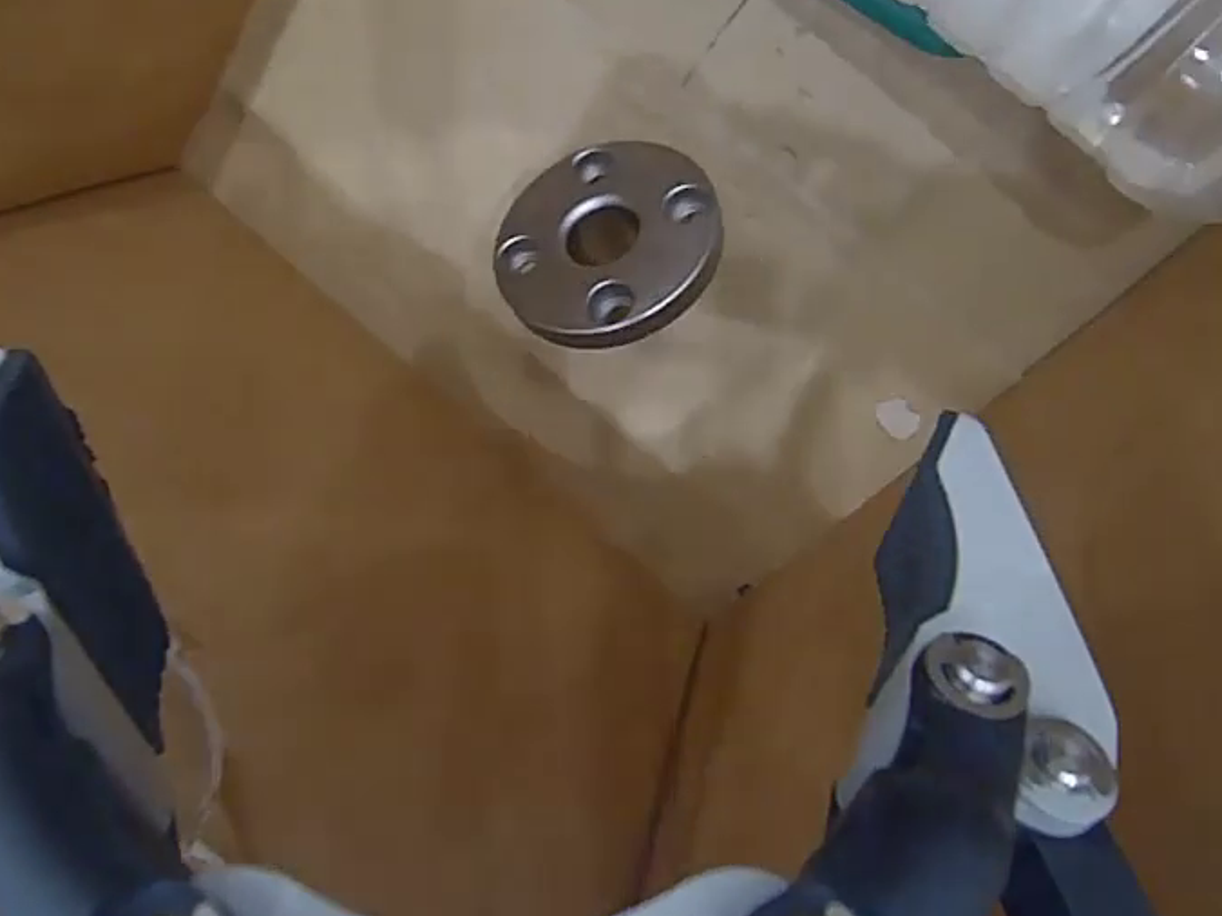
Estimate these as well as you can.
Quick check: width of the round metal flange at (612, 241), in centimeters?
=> 6.3 centimeters
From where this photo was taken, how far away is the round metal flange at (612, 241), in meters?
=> 0.238 meters
